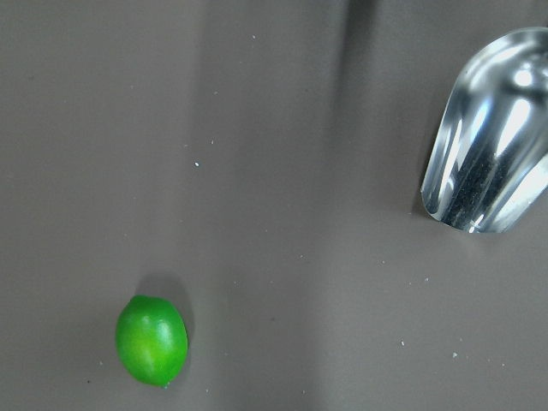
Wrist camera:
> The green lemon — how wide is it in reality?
5.6 centimetres
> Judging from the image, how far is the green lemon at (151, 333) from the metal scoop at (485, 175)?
27.8 centimetres
